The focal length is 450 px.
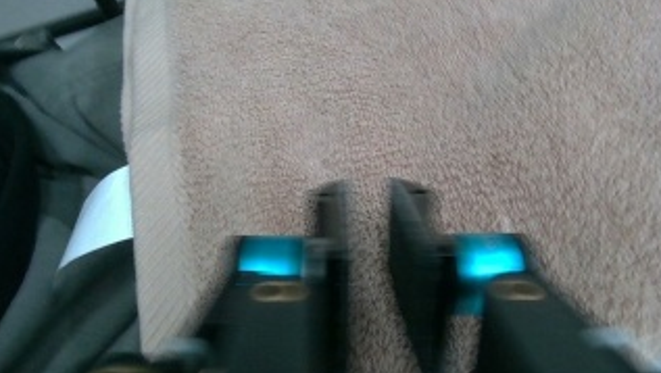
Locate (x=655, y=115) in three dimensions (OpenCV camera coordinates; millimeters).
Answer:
(103, -22, 146)

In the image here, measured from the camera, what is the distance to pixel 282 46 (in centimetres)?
19.4

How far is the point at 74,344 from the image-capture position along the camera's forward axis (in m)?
0.21

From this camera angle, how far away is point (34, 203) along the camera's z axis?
250 mm

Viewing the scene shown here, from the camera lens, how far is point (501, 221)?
0.13m

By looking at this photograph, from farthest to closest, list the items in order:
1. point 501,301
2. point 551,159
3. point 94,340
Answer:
point 94,340 > point 551,159 > point 501,301

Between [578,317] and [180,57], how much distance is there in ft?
0.61

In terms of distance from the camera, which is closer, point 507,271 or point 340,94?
point 507,271

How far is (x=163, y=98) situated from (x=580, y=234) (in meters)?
0.16

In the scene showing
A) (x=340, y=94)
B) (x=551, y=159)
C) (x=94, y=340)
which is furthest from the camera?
(x=94, y=340)

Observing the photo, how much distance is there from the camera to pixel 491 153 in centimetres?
14.8

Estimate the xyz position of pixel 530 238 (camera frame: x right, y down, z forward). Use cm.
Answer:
(5.2, 1.4, 11.9)

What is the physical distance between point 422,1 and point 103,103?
0.22m

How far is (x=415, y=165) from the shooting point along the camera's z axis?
14.5 cm

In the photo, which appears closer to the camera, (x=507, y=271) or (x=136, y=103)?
(x=507, y=271)

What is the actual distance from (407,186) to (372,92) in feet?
0.24

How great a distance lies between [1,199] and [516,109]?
25.0 cm

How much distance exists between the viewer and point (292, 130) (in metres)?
0.17

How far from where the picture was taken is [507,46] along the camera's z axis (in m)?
0.17

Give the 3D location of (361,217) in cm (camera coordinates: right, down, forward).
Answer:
(0.9, 0.9, 13.1)

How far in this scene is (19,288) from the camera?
0.22m

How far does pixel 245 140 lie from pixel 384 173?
5.6cm

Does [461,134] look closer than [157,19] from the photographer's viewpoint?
Yes
